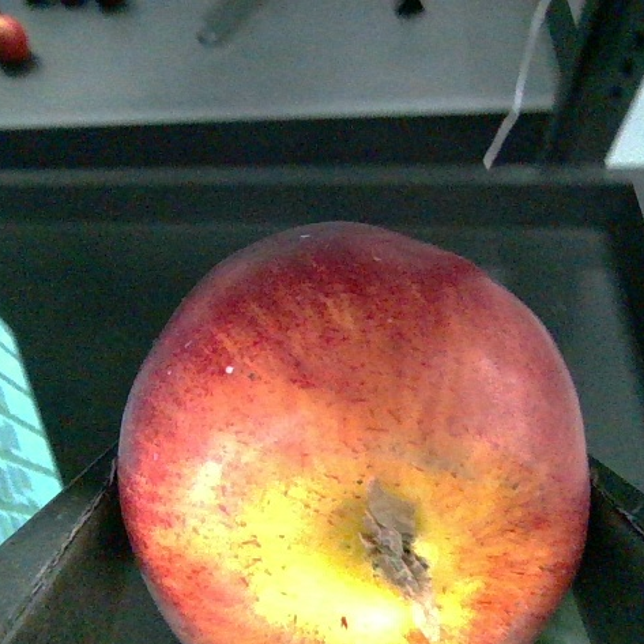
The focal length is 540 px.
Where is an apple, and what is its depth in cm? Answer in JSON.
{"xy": [353, 462], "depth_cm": 6.3}
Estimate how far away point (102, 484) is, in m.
0.080
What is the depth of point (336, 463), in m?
0.063
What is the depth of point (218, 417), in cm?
6.5
